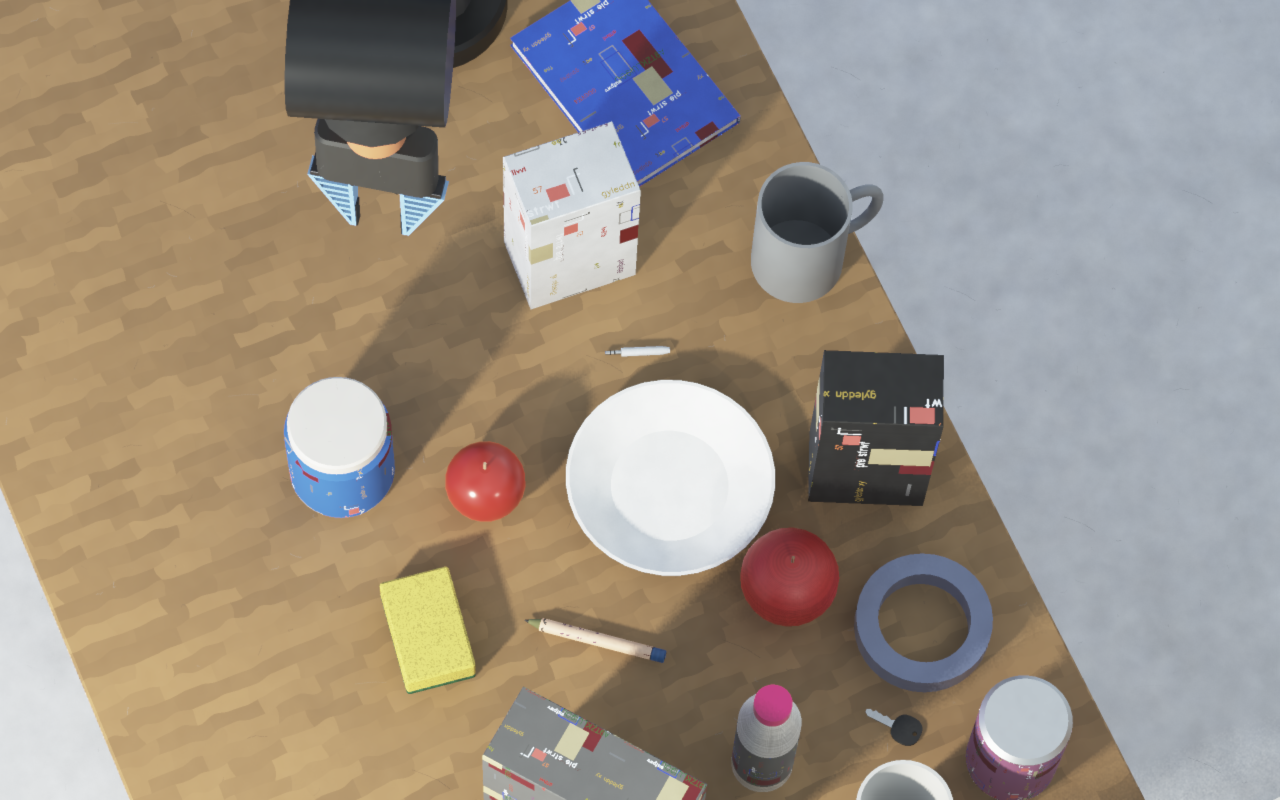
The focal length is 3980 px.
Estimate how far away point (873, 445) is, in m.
3.186
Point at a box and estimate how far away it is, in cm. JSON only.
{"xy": [571, 214], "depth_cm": 321.8}
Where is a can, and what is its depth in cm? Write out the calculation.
Location: (1018, 738)
Edges: (975, 723), (1062, 754)
Apparent size = sqrt((1062 - 975)**2 + (754 - 723)**2) = 92 px
Real size ~ 7.2 cm
Distance = focal length * real size / apparent size = 3980 * 7.2 / 92 = 311.5 cm
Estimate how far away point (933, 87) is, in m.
4.218
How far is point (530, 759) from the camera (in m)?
3.011
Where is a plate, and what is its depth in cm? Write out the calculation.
Location: (670, 477)
Edges: (566, 477), (774, 477)
Apparent size = 774 - 566 = 208 px
Real size ~ 17.2 cm
Distance = focal length * real size / apparent size = 3980 * 17.2 / 208 = 329.1 cm
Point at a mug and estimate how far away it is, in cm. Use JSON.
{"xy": [805, 230], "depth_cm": 339.7}
